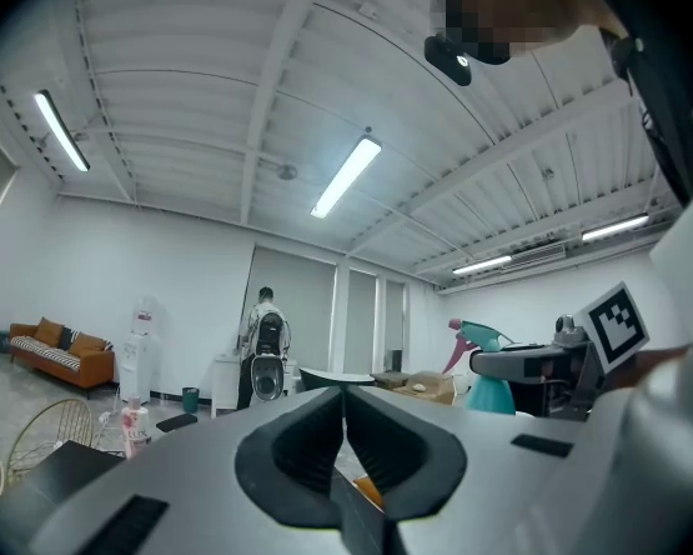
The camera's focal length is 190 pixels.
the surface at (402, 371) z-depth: 3.93 metres
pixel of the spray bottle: (491, 396)
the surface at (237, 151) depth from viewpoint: 1.64 metres
